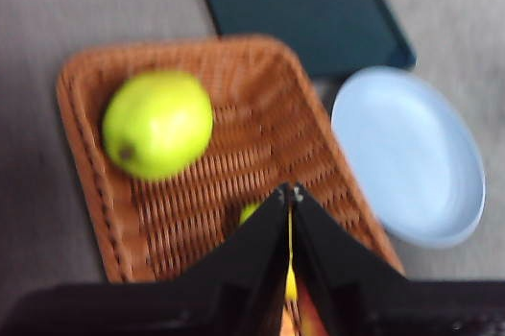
Does the basket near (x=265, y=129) appear on the left or right relative to the tool tip?
Answer:
left
Do we move right or left to line up with the green apple?
Answer:
left
Estimate how much forward motion is left before the fingertips draw even with the green apple.
Answer:
about 14.8 centimetres
